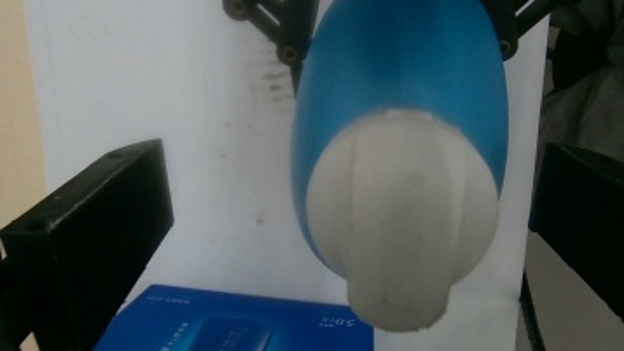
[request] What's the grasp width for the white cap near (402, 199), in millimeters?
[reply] 26 mm.
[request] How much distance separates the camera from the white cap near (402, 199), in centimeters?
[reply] 4.8 cm.
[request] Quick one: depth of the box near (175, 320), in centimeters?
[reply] 35.5 cm.
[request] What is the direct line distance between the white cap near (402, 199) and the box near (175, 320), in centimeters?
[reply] 37.3 cm.
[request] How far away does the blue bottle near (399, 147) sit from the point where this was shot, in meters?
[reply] 0.050 m.
